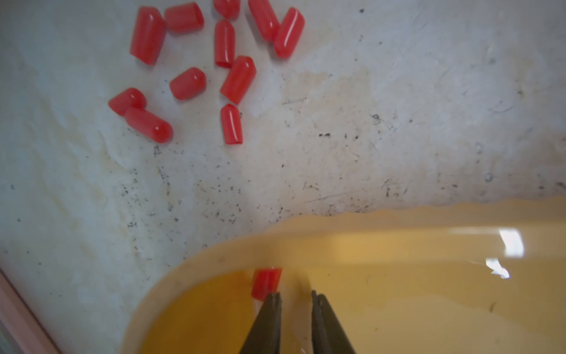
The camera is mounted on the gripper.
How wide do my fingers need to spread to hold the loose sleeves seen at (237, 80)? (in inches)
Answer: My estimate is 0.4 inches.
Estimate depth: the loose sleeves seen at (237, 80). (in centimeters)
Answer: About 9.1 centimeters from the camera.
